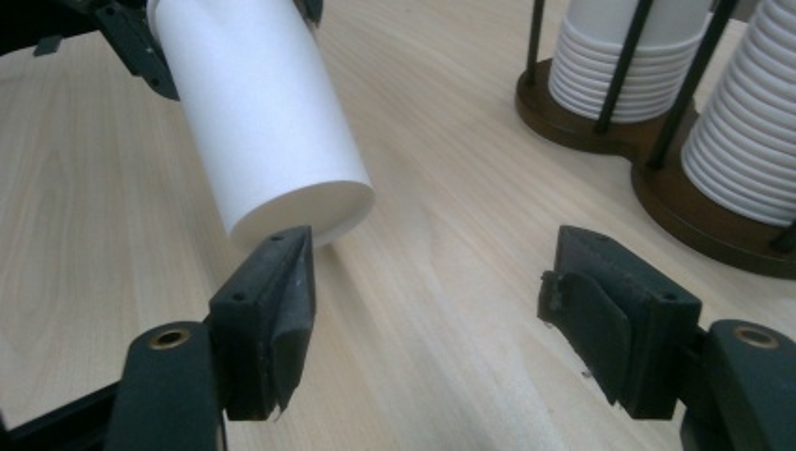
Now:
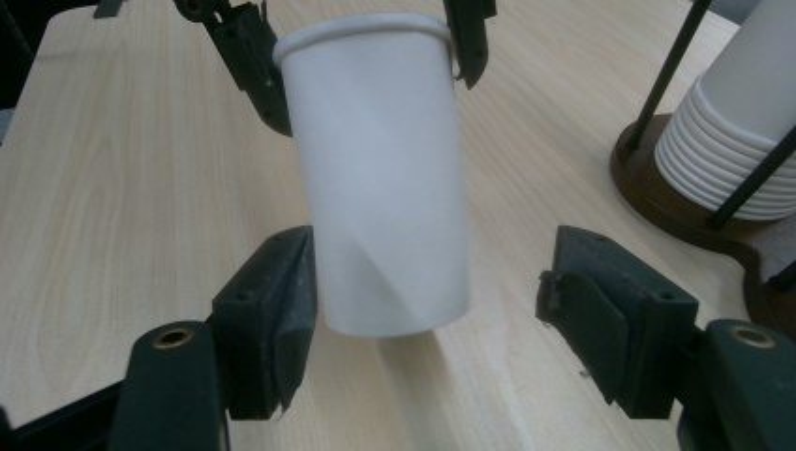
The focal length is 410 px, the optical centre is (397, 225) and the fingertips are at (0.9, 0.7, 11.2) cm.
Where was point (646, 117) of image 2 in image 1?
[533, 53]
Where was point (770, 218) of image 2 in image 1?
[643, 118]
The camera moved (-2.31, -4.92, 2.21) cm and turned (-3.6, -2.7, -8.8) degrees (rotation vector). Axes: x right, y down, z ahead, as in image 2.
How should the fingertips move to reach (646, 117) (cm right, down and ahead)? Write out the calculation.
Same point in image 1: (533, 53)
Lens distortion: small
Corrected for the turn = (533, 53) rotated by (3.6, 2.7, 8.8) degrees = (587, 44)
Disparity in y = 44 - 117 = -73 px
Pixels from centre = 44 - 225 = -181 px
Depth = (focal length * move down - pixels from centre * move ahead) / disparity = (410 * (-4.92) - (-181) * 2.21) / (-73) = (-2017.2 - (-400.01)) / (-73) = -1617.19 / (-73) = 22.2 cm
Right of the camera = (x - centre x) * depth / focal length = (646 - 397) * 22.2 / 410 = 13.5 cm
Down from the camera = (y - centre y) * depth / focal length = (117 - 225) * 22.2 / 410 = -5.8 cm
Offset = (right, down, depth) - fingertips = (13.5, -5.8, 22.2) - (0.9, 0.7, 11.2) = (12.6, -6.5, 11.0) cm
If I closed now, would that point be between the fingertips? no
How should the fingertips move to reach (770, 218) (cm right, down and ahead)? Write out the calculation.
Same point in image 1: (643, 118)
Lens distortion: small
Corrected for the turn = (643, 118) rotated by (3.6, 2.7, 8.8) degrees = (691, 129)
Disparity in y = 129 - 218 = -89 px
Pixels from centre = 129 - 225 = -96 px
Depth = (focal length * move down - pixels from centre * move ahead) / disparity = (410 * (-4.92) - (-96) * 2.21) / (-89) = (-2017.2 - (-212.16)) / (-89) = -1805.04 / (-89) = 20.3 cm
Right of the camera ~ 18.7 cm
Down from the camera ~ -0.3 cm
Offset = (right, down, depth) - fingertips = (18.7, -0.3, 20.3) - (0.9, 0.7, 11.2) = (17.8, -1.0, 9.1) cm
If I closed now, would that point be between the fingertips? no
